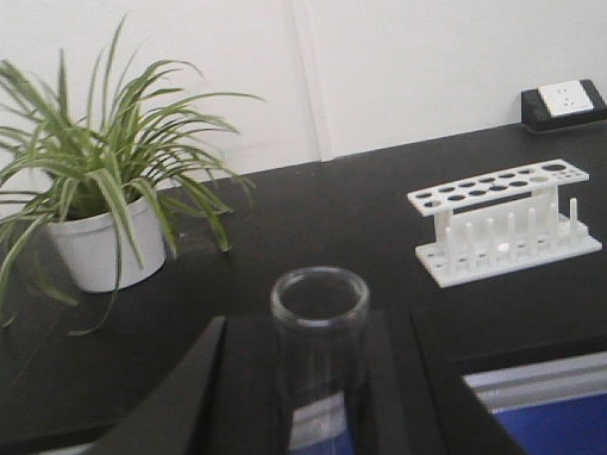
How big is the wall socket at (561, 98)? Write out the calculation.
Real span ≈ 8.9 cm
Edges: (544, 102), (587, 94)
Apparent span = √((587 - 544)² + (102 - 94)²) = 44 px
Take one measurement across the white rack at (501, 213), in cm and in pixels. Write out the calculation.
Real span ≈ 13.2 cm
Edges: (493, 173), (514, 270)
Apparent span = √((514 - 493)² + (270 - 173)²) = 99 px
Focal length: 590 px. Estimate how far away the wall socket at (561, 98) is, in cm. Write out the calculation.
Depth = focal length × real span / apparent span = 590 × 8.9 / 44 = 119.3 cm
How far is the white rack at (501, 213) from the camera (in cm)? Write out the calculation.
Depth = focal length × real span / apparent span = 590 × 13.2 / 99 = 78.7 cm
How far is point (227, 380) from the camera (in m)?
0.097
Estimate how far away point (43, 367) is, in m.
0.730
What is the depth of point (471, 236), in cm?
76.8
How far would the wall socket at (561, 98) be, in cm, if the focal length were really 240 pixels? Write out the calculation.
Depth = focal length × real span / apparent span = 240 × 8.9 / 44 = 48.5 cm
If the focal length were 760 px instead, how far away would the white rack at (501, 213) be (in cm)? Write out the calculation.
Depth = focal length × real span / apparent span = 760 × 13.2 / 99 = 101.3 cm
